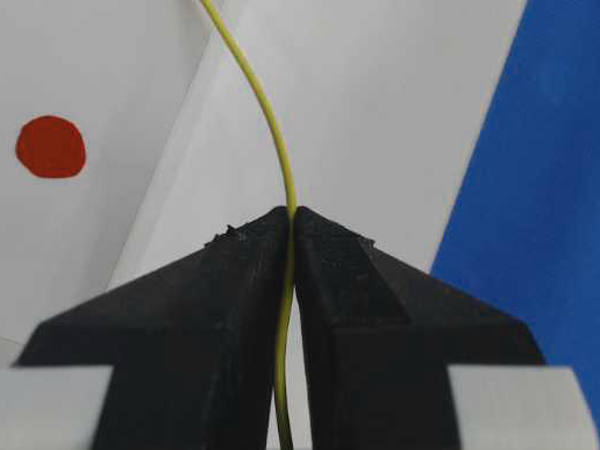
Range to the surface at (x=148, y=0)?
Estimated at 0.18 meters.

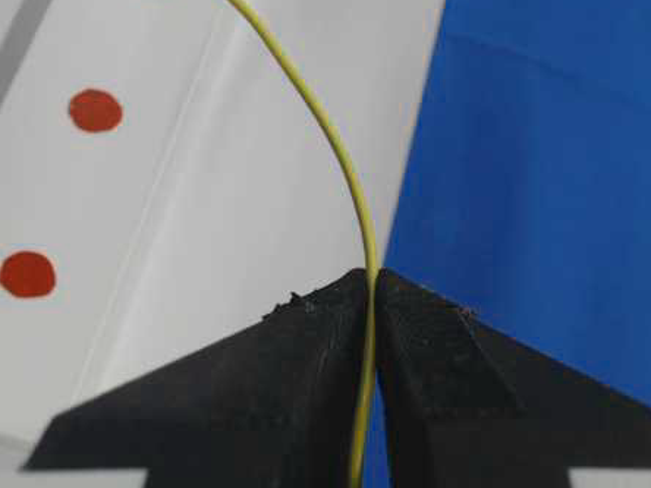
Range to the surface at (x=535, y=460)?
Estimated at 0.07 meters.

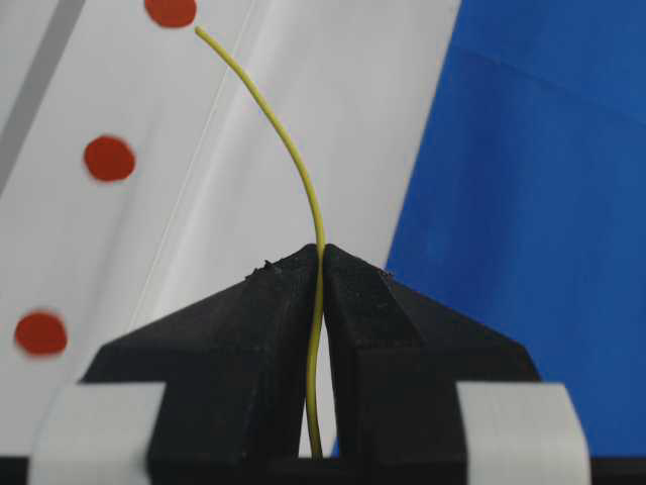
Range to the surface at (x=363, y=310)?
Estimated at 0.10 meters.

